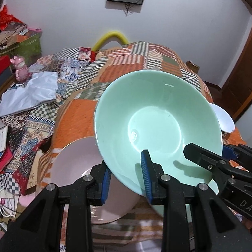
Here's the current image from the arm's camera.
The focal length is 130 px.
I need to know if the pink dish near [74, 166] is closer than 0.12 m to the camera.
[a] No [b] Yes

a

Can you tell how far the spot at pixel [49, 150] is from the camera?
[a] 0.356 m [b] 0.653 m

a

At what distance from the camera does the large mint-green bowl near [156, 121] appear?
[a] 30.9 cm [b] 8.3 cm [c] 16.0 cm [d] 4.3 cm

c

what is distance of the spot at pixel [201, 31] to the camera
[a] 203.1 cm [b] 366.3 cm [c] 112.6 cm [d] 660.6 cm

c

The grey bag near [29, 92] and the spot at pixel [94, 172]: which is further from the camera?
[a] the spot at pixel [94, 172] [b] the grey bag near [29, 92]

b

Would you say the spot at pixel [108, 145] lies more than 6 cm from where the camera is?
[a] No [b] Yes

b

